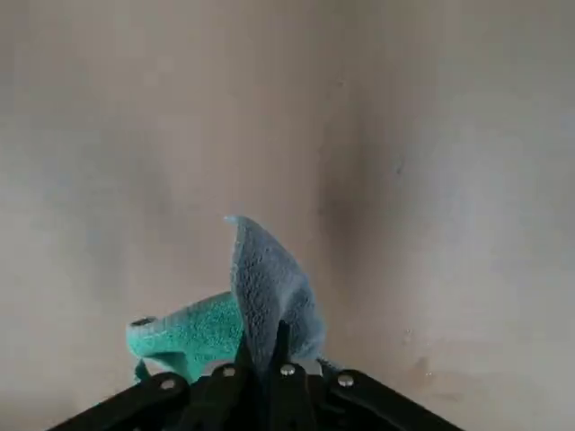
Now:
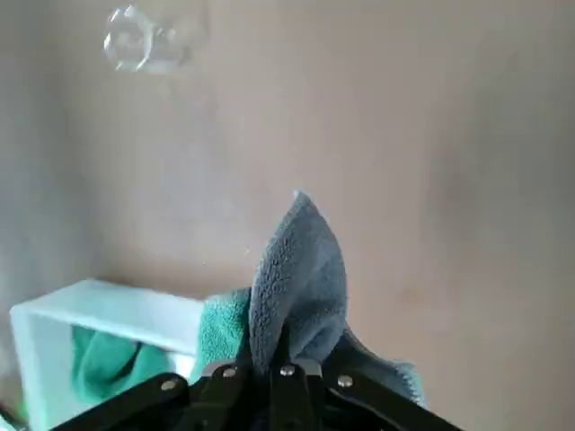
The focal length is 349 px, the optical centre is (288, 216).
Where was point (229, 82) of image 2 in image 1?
out of view
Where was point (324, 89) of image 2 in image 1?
[17, 201]
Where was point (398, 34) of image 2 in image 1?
[86, 154]
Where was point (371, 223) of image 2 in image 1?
[89, 331]
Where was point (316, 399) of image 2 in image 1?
on the gripper
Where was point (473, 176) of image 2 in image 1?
[178, 282]
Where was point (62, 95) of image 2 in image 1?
out of view
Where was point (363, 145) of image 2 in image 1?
[68, 256]
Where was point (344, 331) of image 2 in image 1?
moved
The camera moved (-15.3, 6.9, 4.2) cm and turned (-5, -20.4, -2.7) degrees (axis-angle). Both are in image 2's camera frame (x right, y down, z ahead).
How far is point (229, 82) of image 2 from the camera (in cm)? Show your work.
In image 1: out of view, so can't triangulate
Depth: about 35.3 cm
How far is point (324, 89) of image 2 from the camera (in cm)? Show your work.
In image 1: (17, 201)
Lens distortion: small
Without the rotation = (17, 201) rotated by (5, 20.4, 2.7) degrees = (179, 167)
Parallax in x = 179 - 324 = -145 px
Pixels from centre = 179 - 288 = -109 px
Depth = (focal length * move right - pixels from centre * move ahead) / parallax = (349 * (-15.3) - (-109) * 4.2) / (-145) = (-5339.7 - (-457.8)) / (-145) = -4881.9 / (-145) = 33.7 cm
